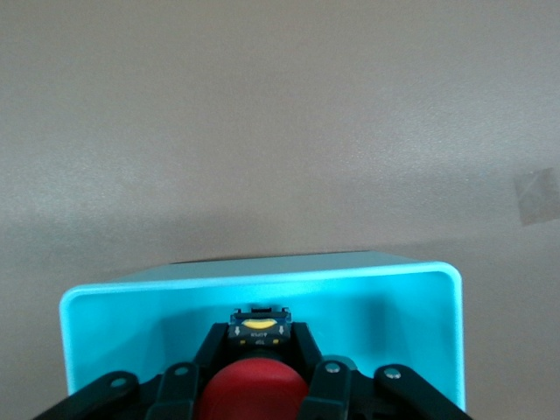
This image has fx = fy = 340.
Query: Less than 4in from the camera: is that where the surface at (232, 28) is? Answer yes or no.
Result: No.
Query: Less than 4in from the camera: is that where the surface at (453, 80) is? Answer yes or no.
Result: No.
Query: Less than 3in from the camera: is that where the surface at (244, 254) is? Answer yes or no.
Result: No.
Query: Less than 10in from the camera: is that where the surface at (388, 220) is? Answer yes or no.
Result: Yes.
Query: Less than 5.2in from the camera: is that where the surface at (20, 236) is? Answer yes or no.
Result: No.
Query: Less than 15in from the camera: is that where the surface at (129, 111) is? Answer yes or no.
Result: Yes.
